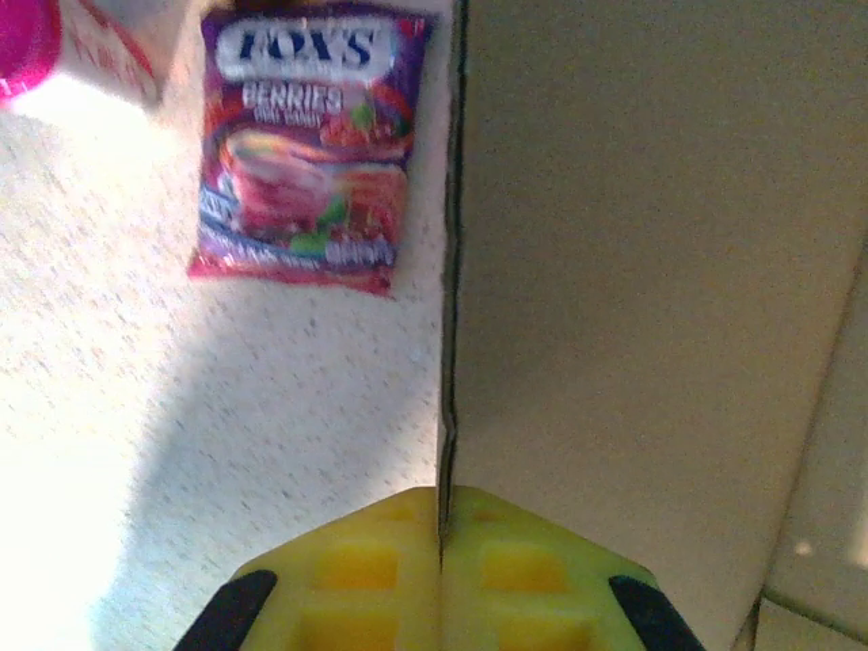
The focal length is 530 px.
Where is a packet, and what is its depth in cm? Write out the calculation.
Location: (312, 84)
Endpoints: (205, 132), (410, 153)
Size in pixels = √((410 - 205)² + (153 - 132)²) = 206 px
Actual size ≈ 11.1 cm
Distance from the camera = focal length × actual size / size in pixels = 530 × 11.1 / 206 = 28.6 cm
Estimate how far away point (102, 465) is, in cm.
33.6
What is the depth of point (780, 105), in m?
0.21
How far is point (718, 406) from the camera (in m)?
0.24
